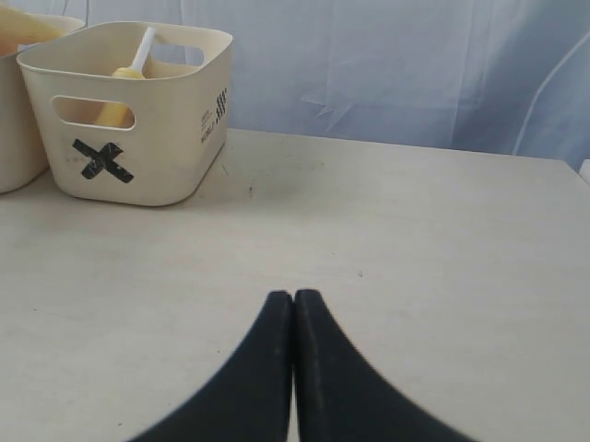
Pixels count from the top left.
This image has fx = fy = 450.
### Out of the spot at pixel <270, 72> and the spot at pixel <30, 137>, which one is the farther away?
the spot at pixel <270, 72>

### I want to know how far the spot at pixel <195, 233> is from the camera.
0.455 m

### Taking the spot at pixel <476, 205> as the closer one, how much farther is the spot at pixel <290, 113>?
0.265 m

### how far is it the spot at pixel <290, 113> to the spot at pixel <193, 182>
0.348 m

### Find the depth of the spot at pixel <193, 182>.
0.503 m

